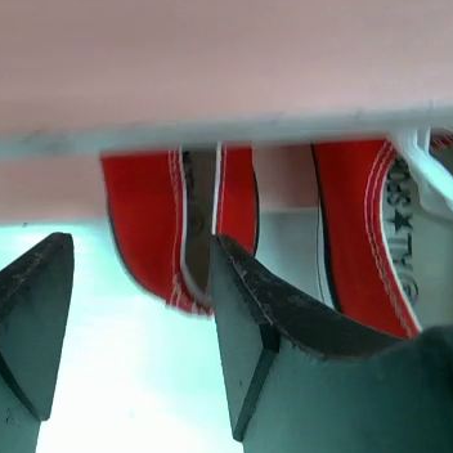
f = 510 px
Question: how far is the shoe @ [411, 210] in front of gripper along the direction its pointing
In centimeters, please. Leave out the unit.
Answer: 3.9

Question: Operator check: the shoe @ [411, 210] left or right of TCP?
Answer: right

